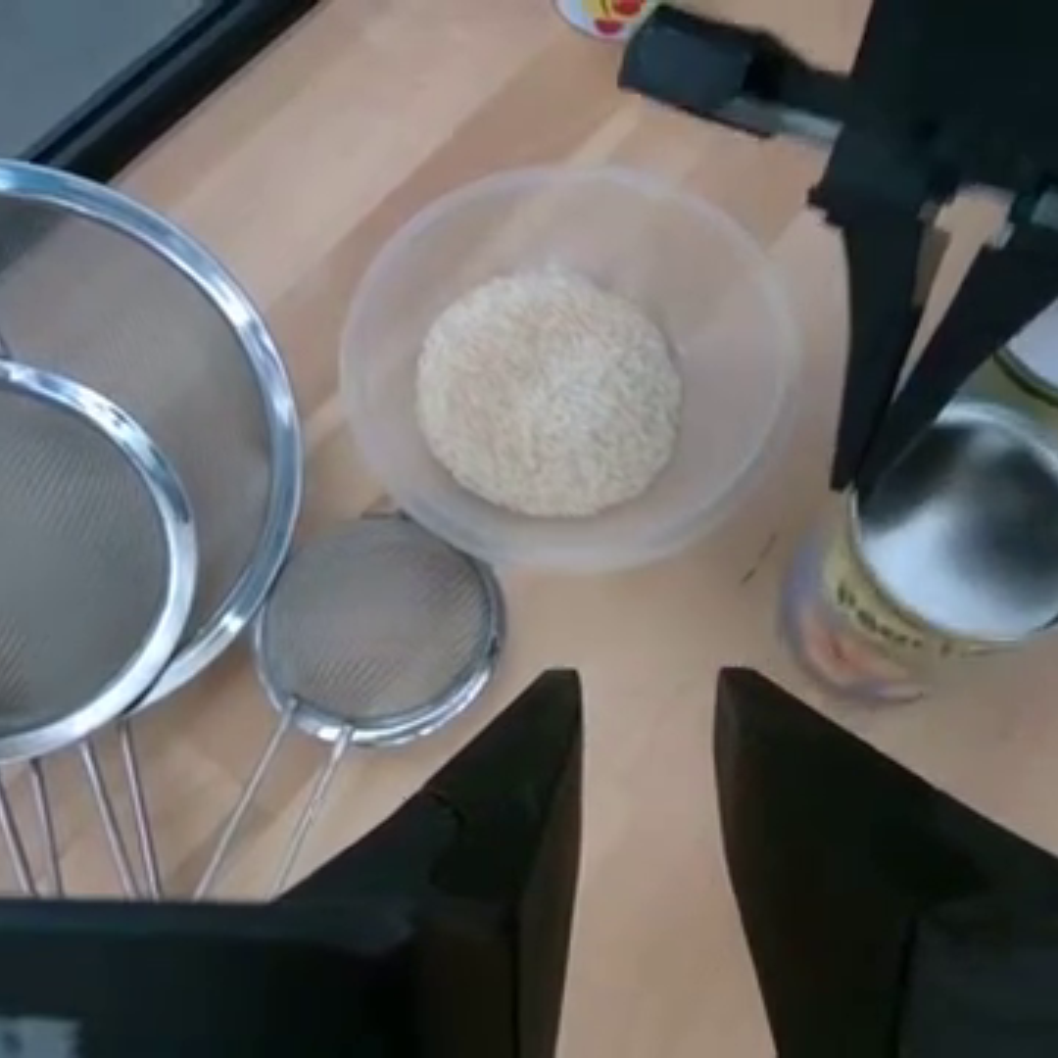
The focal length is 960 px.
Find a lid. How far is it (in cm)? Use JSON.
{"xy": [980, 512], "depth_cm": 24.7}
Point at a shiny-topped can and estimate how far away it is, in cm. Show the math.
Pixel: (947, 568)
Edges: (878, 485), (1013, 644)
Span in pixels = √((1013 − 878)² + (644 − 485)²) = 209 px
Real span ≈ 5.2 cm
Distance = focal length × real span / span in pixels = 960 × 5.2 / 209 = 23.9 cm
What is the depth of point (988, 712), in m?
0.333
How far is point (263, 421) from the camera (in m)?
0.322
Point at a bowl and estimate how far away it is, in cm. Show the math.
Pixel: (601, 221)
Edges: (342, 370), (794, 370)
Span in pixels = 794 − 342 = 452 px
Real span ≈ 15.4 cm
Distance = focal length × real span / span in pixels = 960 × 15.4 / 452 = 32.7 cm
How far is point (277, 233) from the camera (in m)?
0.395
